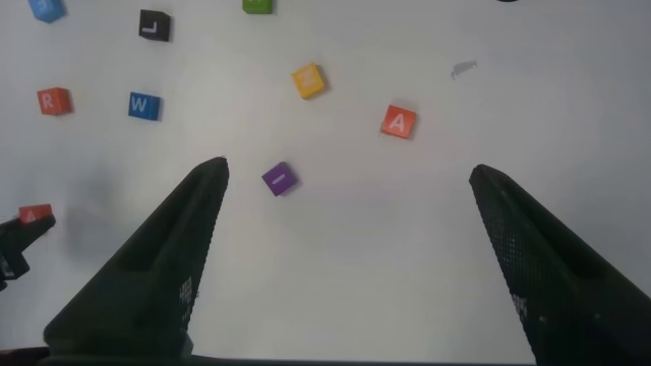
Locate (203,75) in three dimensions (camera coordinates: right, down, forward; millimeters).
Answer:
(-143, -133, 395)

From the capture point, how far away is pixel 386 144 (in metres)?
0.374

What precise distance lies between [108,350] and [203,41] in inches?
15.44

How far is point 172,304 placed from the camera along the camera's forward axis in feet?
0.297

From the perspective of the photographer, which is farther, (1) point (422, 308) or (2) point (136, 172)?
(2) point (136, 172)

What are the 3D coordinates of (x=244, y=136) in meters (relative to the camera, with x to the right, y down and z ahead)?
(-0.094, -0.060, 0.397)

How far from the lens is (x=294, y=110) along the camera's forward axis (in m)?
0.385

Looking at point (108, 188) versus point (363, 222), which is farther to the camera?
point (108, 188)

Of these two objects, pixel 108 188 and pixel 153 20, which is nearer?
pixel 153 20

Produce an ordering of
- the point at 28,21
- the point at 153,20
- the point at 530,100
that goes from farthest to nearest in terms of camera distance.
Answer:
the point at 28,21
the point at 153,20
the point at 530,100

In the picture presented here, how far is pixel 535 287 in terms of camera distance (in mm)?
86

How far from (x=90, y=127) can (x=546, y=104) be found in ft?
1.792

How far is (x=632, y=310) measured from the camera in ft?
0.223

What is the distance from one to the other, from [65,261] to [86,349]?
500 mm

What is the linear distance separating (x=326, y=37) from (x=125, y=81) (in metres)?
0.258

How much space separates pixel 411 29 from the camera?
355 millimetres

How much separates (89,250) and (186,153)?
0.667 feet

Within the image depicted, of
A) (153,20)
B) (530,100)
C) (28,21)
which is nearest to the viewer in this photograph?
(530,100)

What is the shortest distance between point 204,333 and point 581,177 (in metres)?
0.488

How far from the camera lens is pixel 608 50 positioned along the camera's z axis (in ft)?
1.085

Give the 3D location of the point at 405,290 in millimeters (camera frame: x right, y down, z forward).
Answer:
(98, 123, 392)

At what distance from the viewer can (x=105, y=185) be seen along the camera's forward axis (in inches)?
17.06

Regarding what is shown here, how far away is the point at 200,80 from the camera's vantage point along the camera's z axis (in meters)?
0.396
